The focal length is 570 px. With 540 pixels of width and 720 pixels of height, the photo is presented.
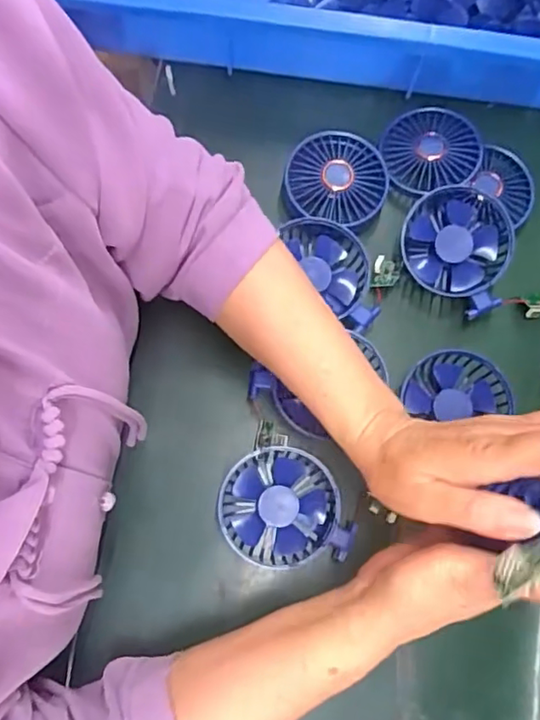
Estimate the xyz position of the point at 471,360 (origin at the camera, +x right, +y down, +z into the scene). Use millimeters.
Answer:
(161, 2, 457)

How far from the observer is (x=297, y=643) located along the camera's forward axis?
12.47 inches

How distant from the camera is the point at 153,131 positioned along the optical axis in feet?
1.10

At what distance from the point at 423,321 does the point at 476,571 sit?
0.26 m

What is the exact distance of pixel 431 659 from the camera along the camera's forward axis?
41.3cm

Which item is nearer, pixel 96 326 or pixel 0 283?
pixel 0 283

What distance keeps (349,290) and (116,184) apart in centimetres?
22.6

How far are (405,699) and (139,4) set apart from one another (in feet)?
1.84

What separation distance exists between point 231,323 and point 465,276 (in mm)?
215

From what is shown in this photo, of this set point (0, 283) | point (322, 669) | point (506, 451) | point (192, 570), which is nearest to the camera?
point (0, 283)

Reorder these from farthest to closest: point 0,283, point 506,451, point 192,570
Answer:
point 192,570, point 506,451, point 0,283

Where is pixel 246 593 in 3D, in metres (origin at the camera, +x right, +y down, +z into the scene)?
(-0.019, 0.182, 0.427)

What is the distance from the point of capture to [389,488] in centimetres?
31.3

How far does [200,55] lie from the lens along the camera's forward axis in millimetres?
519

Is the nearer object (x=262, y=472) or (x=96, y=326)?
(x=96, y=326)

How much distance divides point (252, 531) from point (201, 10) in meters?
0.40

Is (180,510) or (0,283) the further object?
(180,510)

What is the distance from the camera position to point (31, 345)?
262 millimetres

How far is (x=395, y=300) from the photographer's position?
0.49 meters

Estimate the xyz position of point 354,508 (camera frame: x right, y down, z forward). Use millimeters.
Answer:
(68, 120, 448)

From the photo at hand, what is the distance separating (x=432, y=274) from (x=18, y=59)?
354mm

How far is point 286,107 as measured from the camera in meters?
0.55

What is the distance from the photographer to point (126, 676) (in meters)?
0.37
